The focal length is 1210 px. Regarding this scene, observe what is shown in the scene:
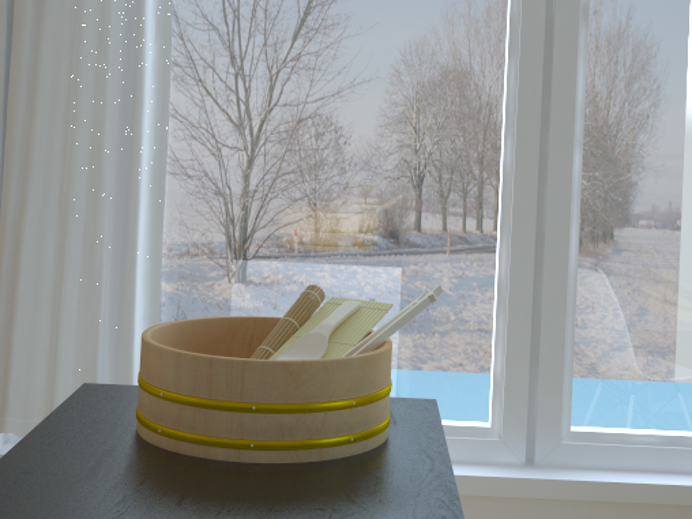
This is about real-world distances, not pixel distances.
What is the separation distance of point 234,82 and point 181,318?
0.64m

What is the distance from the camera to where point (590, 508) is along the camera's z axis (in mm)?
3175

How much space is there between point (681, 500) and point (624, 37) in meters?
1.19

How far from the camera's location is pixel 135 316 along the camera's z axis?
305 cm

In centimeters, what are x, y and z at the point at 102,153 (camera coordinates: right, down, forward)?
(-60, -26, 299)

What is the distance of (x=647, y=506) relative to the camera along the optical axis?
3.17 metres

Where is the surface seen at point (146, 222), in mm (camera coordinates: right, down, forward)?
(-501, -95, 3063)

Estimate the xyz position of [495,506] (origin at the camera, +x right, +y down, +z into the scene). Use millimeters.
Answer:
(382, 622, 3179)

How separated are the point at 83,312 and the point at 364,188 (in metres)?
0.78

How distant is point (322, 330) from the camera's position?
193 cm

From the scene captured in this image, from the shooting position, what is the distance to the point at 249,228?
10.5 feet

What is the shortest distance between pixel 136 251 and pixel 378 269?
2.07 feet

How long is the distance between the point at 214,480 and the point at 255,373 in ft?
0.50

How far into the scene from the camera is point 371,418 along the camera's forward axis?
1762 mm

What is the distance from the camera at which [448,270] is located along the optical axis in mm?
3209

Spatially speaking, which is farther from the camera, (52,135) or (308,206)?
(308,206)

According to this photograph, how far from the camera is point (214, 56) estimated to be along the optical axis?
316cm

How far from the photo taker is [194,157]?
10.5 feet

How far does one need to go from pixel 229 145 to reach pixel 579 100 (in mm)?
932

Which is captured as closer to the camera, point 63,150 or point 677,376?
point 63,150
